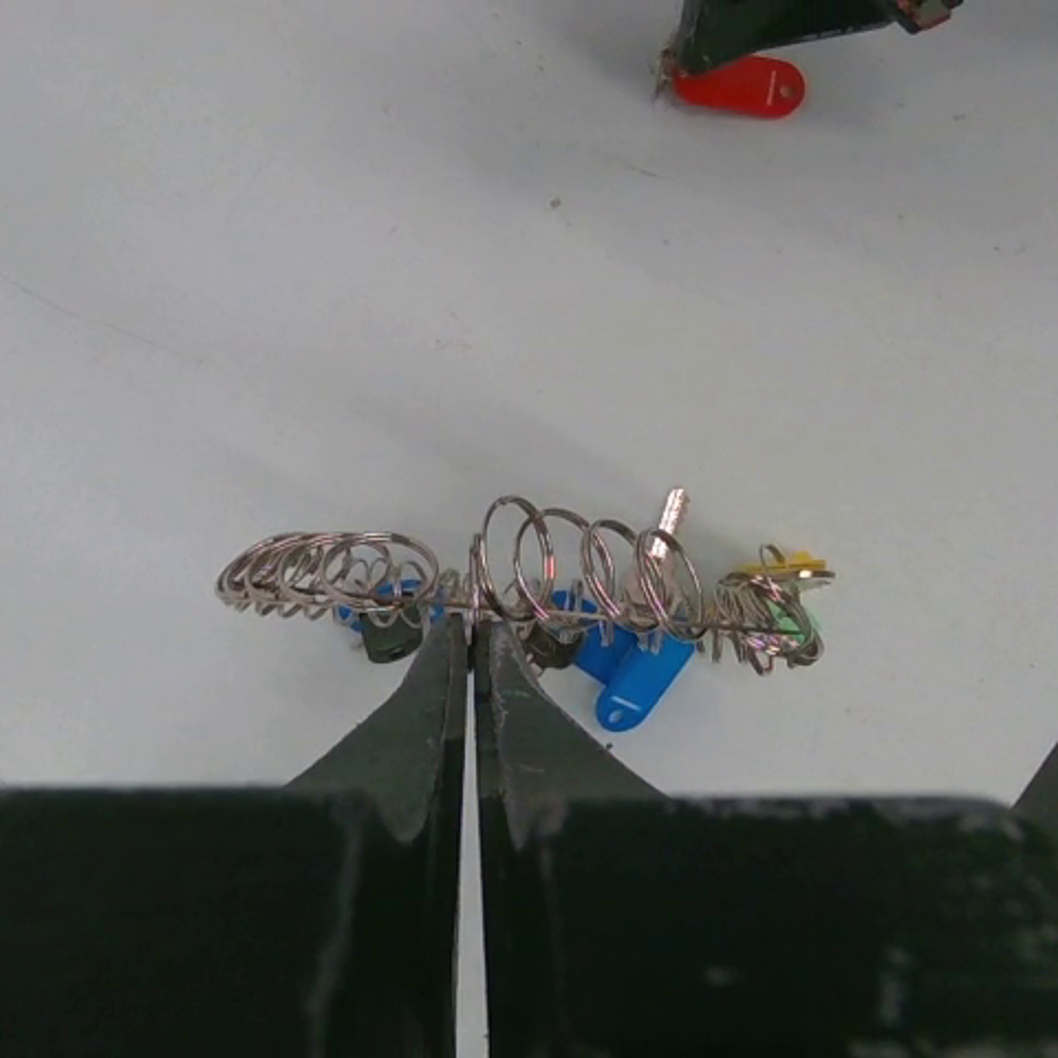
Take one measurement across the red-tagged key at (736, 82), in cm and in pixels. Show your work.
Actual size: about 4.9 cm
Edges: (674, 71), (806, 95)
Size in pixels = sqrt((806 - 674)^2 + (95 - 71)^2) = 134 px
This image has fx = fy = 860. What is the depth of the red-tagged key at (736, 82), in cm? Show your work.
Distance = focal length * actual size / size in pixels = 860 * 4.9 / 134 = 31.4 cm
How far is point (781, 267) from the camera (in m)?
0.312
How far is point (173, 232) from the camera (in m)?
0.381
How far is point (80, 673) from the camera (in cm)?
37.1
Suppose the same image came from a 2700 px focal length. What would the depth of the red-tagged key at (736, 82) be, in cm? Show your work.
Distance = focal length * actual size / size in pixels = 2700 * 4.9 / 134 = 98.7 cm
